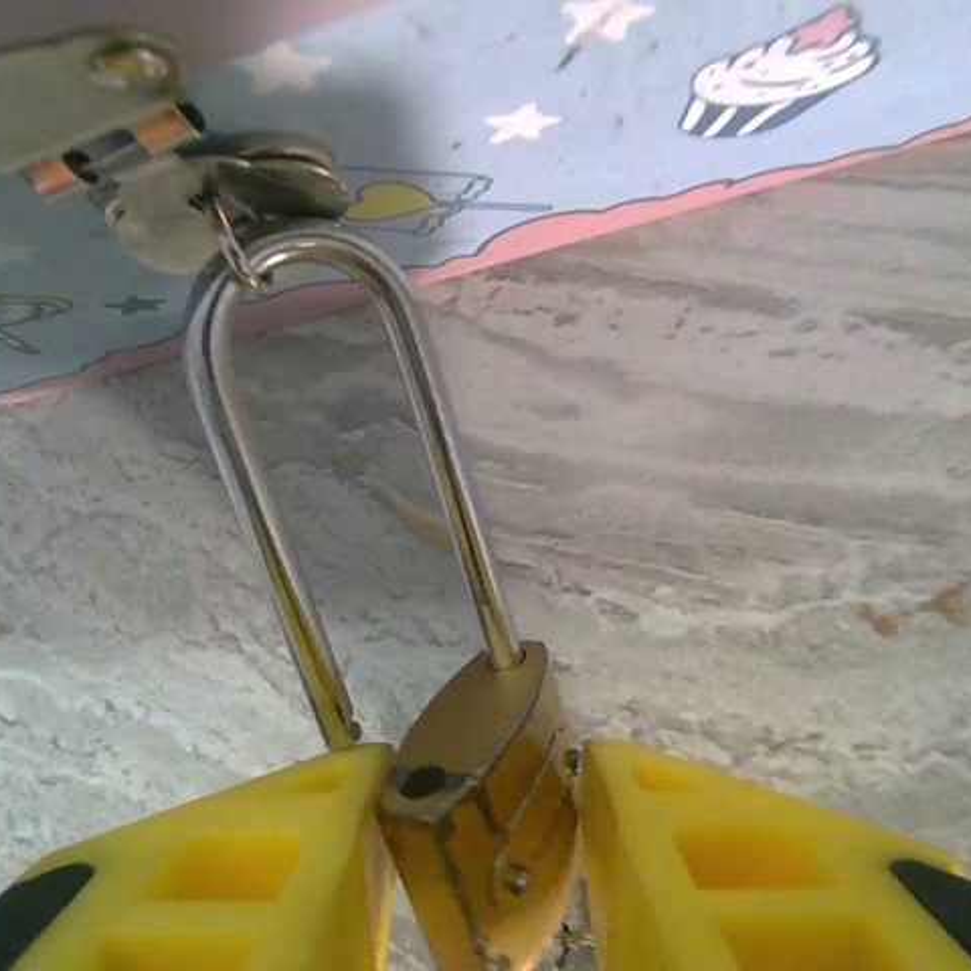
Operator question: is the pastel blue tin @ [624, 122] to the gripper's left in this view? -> No.
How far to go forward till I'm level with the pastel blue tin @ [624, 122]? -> The pastel blue tin @ [624, 122] is 1.1 centimetres ahead.
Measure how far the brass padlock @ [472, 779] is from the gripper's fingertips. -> The fingertips are 1.6 centimetres from the brass padlock @ [472, 779].
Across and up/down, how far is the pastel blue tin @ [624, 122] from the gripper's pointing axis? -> To line the gripper up with the pastel blue tin @ [624, 122] in its own frame, it should move 1.3 centimetres to the right and 7.1 centimetres up.
